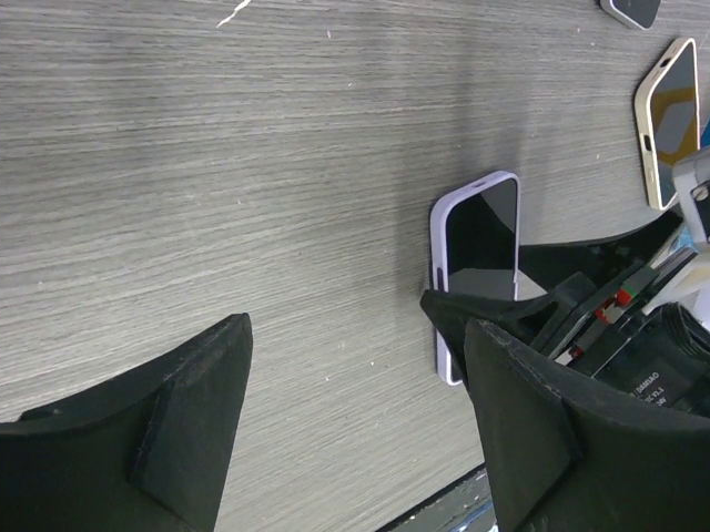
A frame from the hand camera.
depth to the surface at (693, 112) = 43.5 centimetres
depth to the surface at (199, 388) = 10.4 centimetres
depth to the surface at (553, 472) = 8.1 centimetres
depth to the surface at (350, 468) = 34.1 centimetres
depth to the surface at (489, 264) = 33.4 centimetres
depth to the surface at (547, 33) = 29.8 centimetres
d(the surface at (547, 33), the surface at (285, 119)) = 18.9 centimetres
